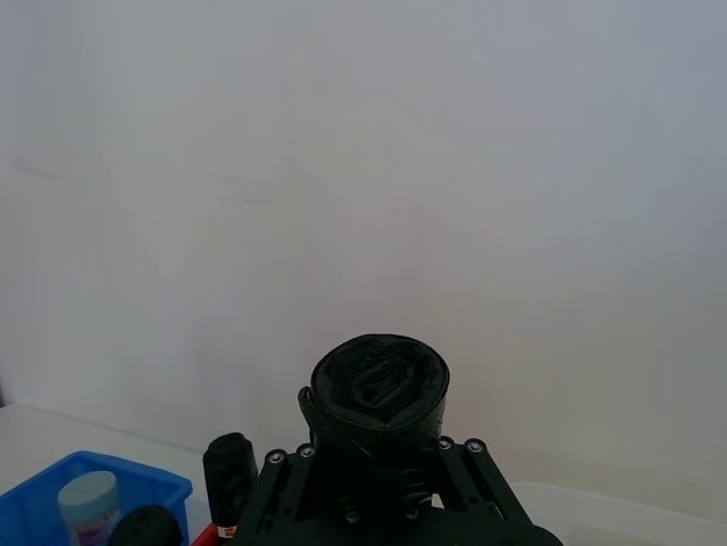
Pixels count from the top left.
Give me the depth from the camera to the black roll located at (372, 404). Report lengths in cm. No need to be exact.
12 cm

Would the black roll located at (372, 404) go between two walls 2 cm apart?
no

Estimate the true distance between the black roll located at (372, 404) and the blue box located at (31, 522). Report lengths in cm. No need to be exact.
54 cm

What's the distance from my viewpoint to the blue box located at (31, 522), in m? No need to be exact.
0.46 m

